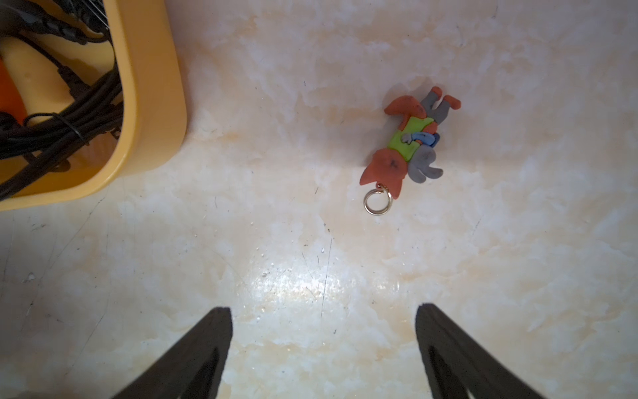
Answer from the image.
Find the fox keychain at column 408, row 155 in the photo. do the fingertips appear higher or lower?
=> The fingertips are lower in the photo.
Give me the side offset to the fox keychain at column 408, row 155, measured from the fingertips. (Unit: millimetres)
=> 61 millimetres to the right, roughly.
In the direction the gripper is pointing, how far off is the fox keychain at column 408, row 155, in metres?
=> 0.090 metres more.
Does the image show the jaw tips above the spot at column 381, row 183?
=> No.
